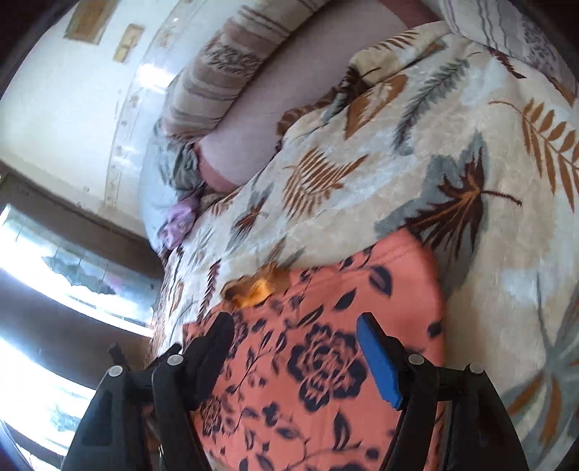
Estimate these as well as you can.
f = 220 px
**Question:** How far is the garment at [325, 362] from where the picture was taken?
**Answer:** ~17.0 cm

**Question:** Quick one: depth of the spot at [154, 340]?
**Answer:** ~73.7 cm

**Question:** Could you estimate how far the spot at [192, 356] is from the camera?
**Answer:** ~7.7 cm

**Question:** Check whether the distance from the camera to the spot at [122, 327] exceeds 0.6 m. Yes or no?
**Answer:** yes

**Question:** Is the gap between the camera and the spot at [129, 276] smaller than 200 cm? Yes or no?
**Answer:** yes

